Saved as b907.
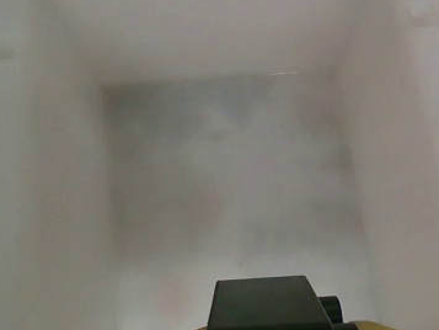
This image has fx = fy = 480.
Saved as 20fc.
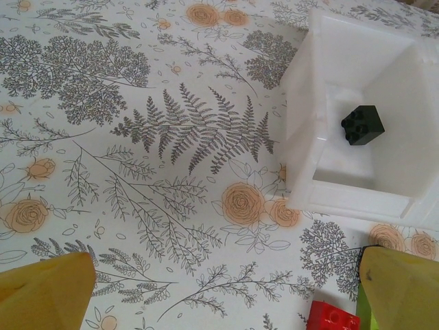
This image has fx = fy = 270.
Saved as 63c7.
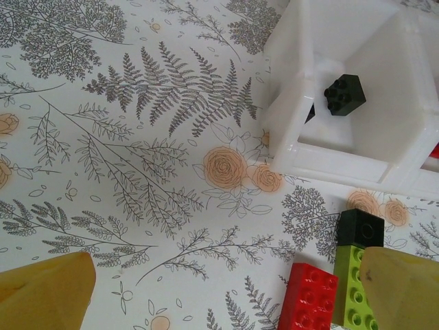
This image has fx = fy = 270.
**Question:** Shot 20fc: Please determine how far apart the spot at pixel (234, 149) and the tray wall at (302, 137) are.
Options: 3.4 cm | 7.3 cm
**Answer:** 7.3 cm

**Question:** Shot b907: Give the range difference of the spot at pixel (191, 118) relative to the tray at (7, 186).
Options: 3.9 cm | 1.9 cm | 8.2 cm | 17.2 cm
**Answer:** 8.2 cm

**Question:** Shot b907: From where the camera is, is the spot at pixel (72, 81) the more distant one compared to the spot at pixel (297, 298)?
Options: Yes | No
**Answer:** Yes

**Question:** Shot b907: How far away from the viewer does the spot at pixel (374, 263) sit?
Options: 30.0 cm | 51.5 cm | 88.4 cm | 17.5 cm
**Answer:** 17.5 cm

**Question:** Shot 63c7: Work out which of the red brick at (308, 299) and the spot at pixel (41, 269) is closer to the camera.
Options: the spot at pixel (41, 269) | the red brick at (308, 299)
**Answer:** the spot at pixel (41, 269)

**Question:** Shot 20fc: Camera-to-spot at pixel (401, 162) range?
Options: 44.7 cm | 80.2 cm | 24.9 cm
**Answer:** 24.9 cm

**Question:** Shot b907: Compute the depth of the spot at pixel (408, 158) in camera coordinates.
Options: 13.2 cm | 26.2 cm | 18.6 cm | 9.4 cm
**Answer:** 13.2 cm

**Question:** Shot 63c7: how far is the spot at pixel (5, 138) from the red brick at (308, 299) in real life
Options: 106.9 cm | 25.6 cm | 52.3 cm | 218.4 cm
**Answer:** 25.6 cm

